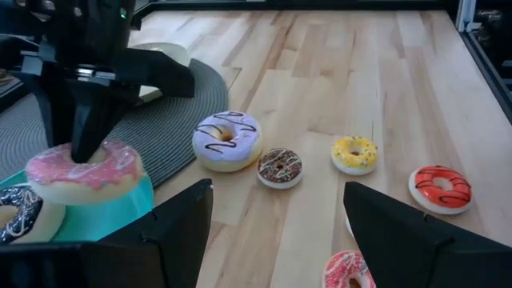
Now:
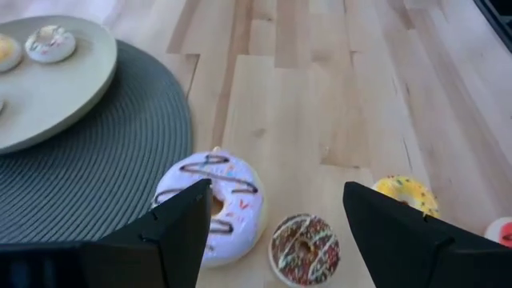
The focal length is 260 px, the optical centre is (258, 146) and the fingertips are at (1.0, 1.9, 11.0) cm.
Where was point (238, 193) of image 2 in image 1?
[244, 130]
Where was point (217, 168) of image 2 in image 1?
[234, 118]
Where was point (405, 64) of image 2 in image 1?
[389, 80]
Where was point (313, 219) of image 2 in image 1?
[287, 150]
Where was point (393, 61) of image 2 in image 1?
[380, 77]
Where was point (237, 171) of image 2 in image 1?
[246, 120]
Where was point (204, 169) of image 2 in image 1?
[227, 117]
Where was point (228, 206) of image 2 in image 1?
[236, 135]
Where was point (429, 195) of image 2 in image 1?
[371, 145]
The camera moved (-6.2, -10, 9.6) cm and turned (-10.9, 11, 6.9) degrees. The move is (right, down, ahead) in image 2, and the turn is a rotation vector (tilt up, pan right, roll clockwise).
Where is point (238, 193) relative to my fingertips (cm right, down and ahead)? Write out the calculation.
Same point in image 1: (244, 130)
Lens distortion: small
Corrected for the turn = (244, 130) rotated by (10.9, -11, -6.9) degrees = (186, 83)
Disparity in y = 83 - 193 = -110 px
Pixels from centre = 83 - 146 = -63 px
Depth = (focal length * move down - pixels from centre * move ahead) / disparity = (260 * (-10) - (-63) * 9.6) / (-110) = (-2600 - (-604.8)) / (-110) = -1995.2 / (-110) = 18.1 cm
Right of the camera = (x - centre x) * depth / focal length = (238 - 258) * 18.1 / 260 = -1.4 cm
Down from the camera = (y - centre y) * depth / focal length = (193 - 146) * 18.1 / 260 = 3.3 cm
From the fingertips = (right, down, depth) - fingertips = (-1.4, 3.3, 18.1) - (1.0, 1.9, 11.0) = (-2.4, 1.4, 7.1) cm
Between the fingers? no
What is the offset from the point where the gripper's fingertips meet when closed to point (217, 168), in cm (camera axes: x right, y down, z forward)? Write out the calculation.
Same point in image 1: (234, 118)
Lens distortion: small
Corrected for the turn = (234, 118) rotated by (10.9, -11, -6.9) degrees = (173, 71)
Disparity in y = 71 - 168 = -97 px
Pixels from centre = 71 - 146 = -75 px
Depth = (focal length * move down - pixels from centre * move ahead) / disparity = (260 * (-10) - (-75) * 9.6) / (-97) = (-2600 - (-720)) / (-97) = -1880 / (-97) = 19.4 cm
Right of the camera = (x - centre x) * depth / focal length = (217 - 258) * 19.4 / 260 = -3.1 cm
Down from the camera = (y - centre y) * depth / focal length = (168 - 146) * 19.4 / 260 = 1.6 cm
From the fingertips = (right, down, depth) - fingertips = (-3.1, 1.6, 19.4) - (1.0, 1.9, 11.0) = (-4.1, -0.3, 8.4) cm
Between the fingers? no
